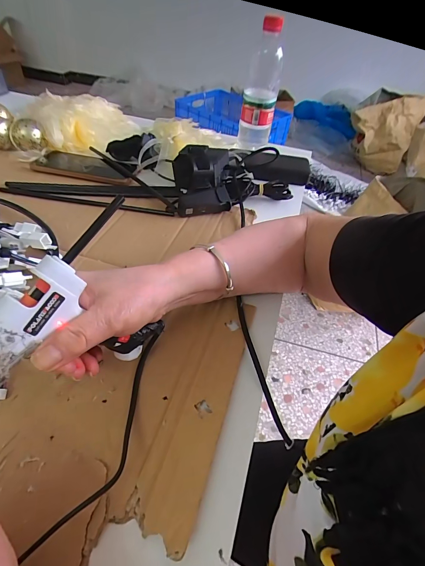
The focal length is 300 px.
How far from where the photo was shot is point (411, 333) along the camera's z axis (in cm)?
21.6

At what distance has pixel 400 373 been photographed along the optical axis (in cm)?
21.3

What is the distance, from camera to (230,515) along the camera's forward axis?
217 mm

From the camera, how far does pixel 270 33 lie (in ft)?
1.704

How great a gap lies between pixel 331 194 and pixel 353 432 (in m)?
2.153

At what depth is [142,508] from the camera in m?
0.210

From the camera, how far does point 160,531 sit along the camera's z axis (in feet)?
0.654

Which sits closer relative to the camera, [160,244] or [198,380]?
[198,380]

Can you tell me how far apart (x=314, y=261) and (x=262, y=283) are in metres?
0.062

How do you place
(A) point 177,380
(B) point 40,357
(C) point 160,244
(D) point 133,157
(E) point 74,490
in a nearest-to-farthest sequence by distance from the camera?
(B) point 40,357 < (E) point 74,490 < (A) point 177,380 < (C) point 160,244 < (D) point 133,157

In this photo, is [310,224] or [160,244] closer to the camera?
[310,224]

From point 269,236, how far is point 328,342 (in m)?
1.091

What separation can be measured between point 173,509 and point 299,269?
0.245 meters

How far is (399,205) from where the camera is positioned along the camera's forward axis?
1.341m

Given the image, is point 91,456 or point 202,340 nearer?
point 91,456

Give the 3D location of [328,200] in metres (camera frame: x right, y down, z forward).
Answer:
(0.790, -0.562, 2.049)

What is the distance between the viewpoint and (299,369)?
3.847 feet

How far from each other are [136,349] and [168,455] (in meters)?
0.085

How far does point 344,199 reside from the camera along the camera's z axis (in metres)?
2.113

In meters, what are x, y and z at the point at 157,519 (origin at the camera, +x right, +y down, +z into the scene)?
(-0.037, 0.159, 0.203)

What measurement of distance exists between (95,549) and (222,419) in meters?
0.117

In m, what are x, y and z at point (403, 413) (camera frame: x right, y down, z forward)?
(0.122, 0.084, 0.193)

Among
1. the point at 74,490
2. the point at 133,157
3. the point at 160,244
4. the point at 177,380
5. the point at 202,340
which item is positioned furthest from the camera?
the point at 133,157
